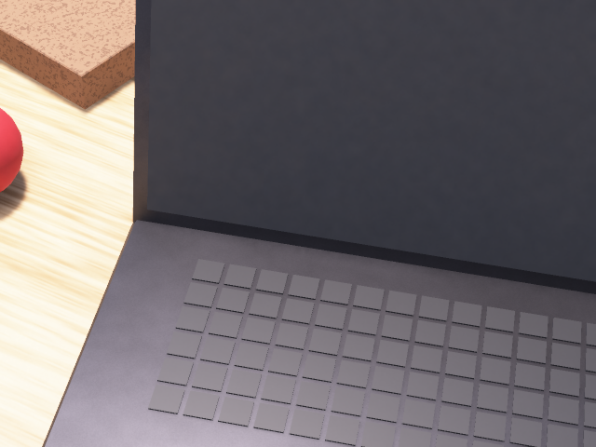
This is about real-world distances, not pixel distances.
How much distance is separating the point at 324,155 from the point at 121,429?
0.630 feet

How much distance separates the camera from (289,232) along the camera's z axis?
0.735m

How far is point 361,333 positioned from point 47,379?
176 mm

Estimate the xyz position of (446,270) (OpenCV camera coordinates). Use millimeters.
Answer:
(88, 28, 730)

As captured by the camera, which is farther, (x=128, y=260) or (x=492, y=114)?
(x=128, y=260)

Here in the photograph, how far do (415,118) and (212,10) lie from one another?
0.127 meters

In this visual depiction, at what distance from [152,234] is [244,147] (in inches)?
3.23

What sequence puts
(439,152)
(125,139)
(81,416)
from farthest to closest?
1. (125,139)
2. (439,152)
3. (81,416)

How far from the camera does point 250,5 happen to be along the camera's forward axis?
2.185 feet

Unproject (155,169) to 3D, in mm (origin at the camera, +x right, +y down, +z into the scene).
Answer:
(-84, -32, 729)

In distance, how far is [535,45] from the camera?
650 mm

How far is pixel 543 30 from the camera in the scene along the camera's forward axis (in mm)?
645

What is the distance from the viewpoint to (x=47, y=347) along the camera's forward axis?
0.692 m

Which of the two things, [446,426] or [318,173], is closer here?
[446,426]

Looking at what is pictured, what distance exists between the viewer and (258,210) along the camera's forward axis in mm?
731

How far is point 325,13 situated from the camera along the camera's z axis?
26.02 inches

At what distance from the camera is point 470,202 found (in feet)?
2.310
